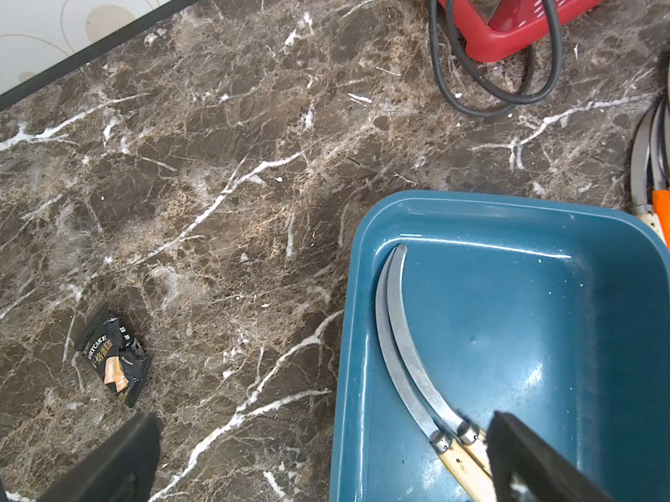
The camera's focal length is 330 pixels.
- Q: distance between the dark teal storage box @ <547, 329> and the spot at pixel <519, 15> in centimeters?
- 27.1 cm
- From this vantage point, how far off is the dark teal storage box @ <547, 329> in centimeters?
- 32.2 cm
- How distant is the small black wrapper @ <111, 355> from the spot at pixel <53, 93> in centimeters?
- 27.7 cm
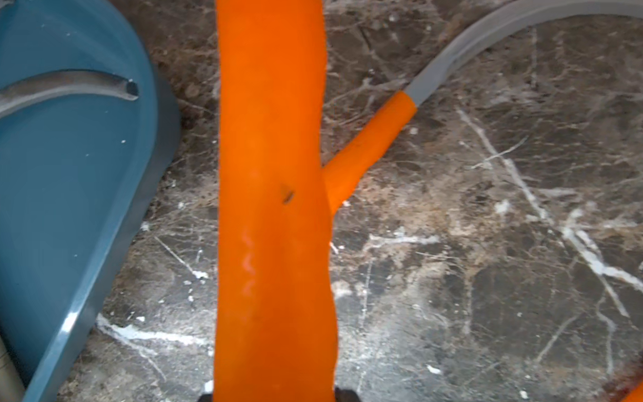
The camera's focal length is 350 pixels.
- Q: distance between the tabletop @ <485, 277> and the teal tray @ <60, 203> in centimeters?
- 27.7 cm
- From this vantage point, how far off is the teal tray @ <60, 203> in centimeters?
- 21.4 cm
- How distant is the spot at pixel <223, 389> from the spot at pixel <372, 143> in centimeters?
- 16.3 cm
